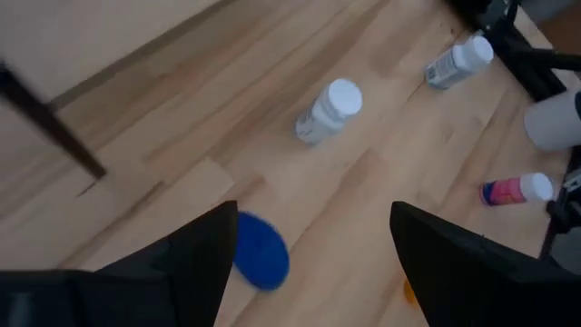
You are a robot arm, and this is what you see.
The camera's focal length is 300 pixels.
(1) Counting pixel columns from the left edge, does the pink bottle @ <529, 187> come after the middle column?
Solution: yes
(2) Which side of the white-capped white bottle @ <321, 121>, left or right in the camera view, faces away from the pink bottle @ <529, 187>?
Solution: left
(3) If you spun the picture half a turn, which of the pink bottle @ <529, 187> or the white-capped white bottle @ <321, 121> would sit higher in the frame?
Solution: the pink bottle
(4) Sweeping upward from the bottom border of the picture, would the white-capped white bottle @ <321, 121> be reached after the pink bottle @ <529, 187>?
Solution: yes
